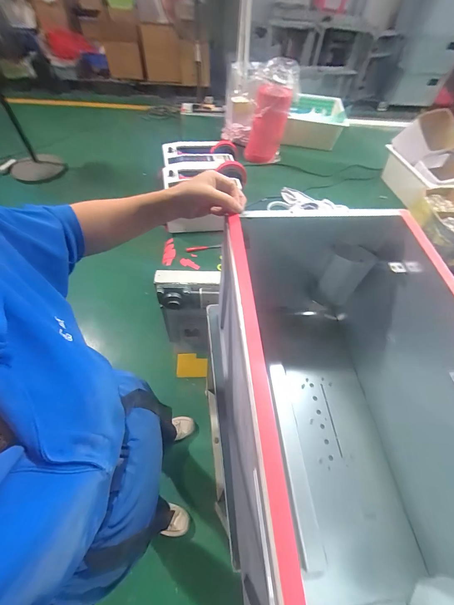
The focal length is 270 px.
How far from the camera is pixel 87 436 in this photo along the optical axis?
240mm

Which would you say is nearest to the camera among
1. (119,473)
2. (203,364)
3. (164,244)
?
(119,473)

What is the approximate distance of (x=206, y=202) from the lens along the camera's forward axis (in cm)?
38.9

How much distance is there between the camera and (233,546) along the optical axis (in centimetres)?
43.3

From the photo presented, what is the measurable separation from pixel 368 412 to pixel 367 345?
5.92 inches

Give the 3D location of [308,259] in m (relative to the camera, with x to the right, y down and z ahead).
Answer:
(0.156, -0.083, 0.515)

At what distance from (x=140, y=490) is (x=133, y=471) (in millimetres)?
30

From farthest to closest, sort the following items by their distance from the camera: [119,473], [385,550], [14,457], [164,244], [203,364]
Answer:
[203,364] > [164,244] > [385,550] > [119,473] > [14,457]

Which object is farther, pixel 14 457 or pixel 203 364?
pixel 203 364

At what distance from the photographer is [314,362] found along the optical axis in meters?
0.62

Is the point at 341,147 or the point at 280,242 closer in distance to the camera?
the point at 280,242

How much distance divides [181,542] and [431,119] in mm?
2005

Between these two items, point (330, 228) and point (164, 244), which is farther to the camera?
point (164, 244)

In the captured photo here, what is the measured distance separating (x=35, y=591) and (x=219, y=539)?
3.310 ft

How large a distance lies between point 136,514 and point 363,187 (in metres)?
1.19

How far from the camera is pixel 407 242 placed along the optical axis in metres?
0.47

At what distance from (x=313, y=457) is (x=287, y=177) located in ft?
3.25

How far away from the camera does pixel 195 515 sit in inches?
39.55

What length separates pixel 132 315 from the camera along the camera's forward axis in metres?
0.88

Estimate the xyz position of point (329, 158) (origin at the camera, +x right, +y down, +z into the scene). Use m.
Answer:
(0.438, -0.614, 1.142)

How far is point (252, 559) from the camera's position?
398 mm

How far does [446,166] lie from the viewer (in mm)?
932

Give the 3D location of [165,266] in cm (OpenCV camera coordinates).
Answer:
(-17.3, -10.0, 75.6)
